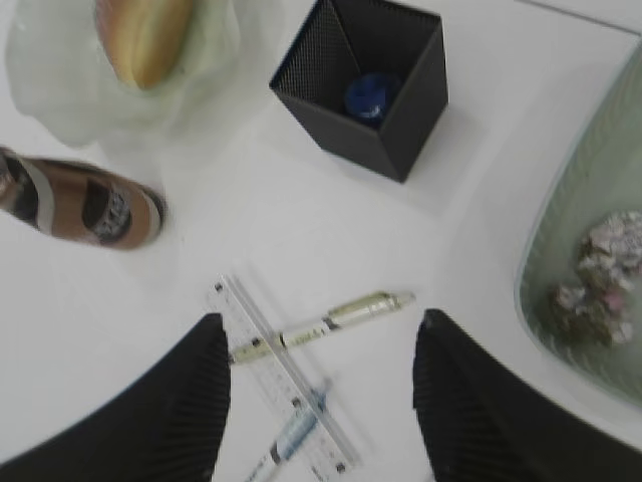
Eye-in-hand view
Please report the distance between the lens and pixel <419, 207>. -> 34.5 centimetres
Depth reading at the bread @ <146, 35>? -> 38.4 centimetres
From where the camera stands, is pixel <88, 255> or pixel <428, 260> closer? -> pixel <428, 260>
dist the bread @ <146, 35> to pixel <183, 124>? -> 7.2 centimetres
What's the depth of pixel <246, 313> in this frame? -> 36.4 centimetres
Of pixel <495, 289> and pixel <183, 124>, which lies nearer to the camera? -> pixel <495, 289>
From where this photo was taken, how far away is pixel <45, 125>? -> 38.4 centimetres
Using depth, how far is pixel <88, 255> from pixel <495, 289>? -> 32.2 centimetres
